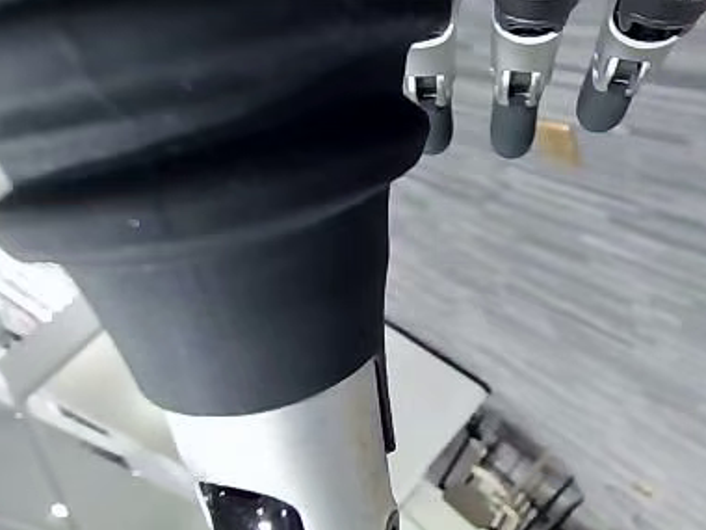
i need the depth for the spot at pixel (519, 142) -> 0.218 meters.
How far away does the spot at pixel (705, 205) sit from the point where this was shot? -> 0.991 meters.
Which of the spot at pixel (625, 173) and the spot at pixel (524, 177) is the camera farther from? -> The spot at pixel (524, 177).
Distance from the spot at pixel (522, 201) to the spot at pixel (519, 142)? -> 1.257 meters.
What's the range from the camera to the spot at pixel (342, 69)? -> 0.062 meters.
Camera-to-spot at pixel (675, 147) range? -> 0.950 meters.
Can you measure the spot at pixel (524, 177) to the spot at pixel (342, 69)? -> 1.351 meters.
